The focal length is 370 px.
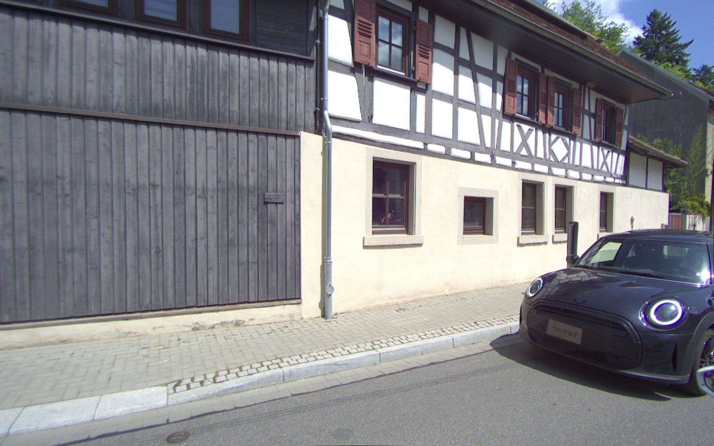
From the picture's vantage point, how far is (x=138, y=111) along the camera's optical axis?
14.6 feet

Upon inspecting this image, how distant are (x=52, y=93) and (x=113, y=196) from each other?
4.11ft

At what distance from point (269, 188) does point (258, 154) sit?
1.51 ft

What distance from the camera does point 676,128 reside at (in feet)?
61.0

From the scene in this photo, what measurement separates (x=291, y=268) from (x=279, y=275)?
0.19 meters

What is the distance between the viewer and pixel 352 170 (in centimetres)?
559

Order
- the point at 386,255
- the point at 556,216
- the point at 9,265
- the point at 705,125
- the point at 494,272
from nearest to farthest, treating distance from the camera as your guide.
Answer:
the point at 9,265, the point at 386,255, the point at 494,272, the point at 556,216, the point at 705,125

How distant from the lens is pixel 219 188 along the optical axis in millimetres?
4726

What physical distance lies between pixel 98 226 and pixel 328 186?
2854 mm

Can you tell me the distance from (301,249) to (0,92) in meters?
3.64

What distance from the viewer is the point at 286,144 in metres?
5.04

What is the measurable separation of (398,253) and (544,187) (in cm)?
497

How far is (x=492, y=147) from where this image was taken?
796 centimetres

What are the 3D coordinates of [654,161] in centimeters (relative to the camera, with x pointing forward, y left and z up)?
(1416, -1139, 240)

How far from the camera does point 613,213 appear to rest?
11.6 meters

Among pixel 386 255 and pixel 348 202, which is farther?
pixel 386 255

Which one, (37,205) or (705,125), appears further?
(705,125)

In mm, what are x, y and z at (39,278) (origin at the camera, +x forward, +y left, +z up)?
(4000, 3499, -560)

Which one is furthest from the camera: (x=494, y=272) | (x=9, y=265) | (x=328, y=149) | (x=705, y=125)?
(x=705, y=125)

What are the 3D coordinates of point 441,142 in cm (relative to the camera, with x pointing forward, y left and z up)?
(699, -156, 153)

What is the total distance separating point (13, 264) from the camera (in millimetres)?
3898

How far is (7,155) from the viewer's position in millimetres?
3830

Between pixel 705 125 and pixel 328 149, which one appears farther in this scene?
pixel 705 125
